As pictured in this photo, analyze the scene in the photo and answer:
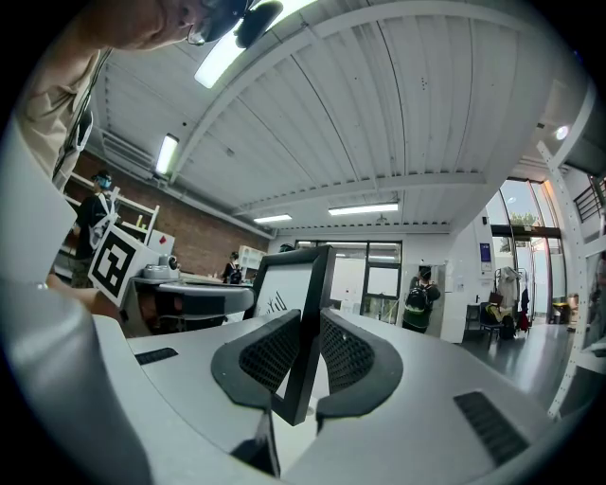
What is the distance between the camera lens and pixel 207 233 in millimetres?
3793

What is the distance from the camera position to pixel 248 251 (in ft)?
15.510

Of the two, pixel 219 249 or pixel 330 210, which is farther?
pixel 219 249

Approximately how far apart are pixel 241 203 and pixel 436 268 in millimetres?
5047

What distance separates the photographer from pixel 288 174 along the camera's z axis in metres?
2.412

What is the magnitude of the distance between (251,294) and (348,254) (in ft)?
14.192

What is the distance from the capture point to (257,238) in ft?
17.118

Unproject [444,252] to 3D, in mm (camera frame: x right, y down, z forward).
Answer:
(3248, 246, 2735)

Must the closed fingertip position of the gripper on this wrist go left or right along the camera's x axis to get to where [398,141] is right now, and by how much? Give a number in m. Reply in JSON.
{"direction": "right", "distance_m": 1.058}

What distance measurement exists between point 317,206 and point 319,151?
1.642 m

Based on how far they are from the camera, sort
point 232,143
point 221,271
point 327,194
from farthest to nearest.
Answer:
1. point 221,271
2. point 327,194
3. point 232,143

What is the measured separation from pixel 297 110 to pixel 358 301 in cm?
424.6

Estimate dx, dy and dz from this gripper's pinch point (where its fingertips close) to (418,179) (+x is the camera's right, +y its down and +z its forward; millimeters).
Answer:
(1577, -961, 1589)

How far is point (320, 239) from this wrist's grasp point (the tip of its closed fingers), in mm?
4685

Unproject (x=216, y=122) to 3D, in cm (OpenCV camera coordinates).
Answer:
(-127.5, -162.7, 141.3)

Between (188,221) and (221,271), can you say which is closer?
(188,221)

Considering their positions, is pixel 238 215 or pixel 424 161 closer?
pixel 424 161

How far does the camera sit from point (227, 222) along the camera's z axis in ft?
14.231

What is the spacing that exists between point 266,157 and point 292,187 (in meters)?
0.830

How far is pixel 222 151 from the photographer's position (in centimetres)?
194.6

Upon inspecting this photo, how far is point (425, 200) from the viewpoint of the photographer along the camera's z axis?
2.246m

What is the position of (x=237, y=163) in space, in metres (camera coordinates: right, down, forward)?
(-1.314, -1.420, 2.243)

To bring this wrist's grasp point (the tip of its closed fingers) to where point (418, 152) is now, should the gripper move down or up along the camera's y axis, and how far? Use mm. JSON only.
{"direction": "up", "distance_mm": 1191}

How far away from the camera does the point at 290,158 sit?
2028 millimetres

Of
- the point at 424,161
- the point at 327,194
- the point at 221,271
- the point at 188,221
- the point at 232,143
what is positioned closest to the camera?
the point at 424,161

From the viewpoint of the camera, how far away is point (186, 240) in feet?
10.717

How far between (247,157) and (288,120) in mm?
1040
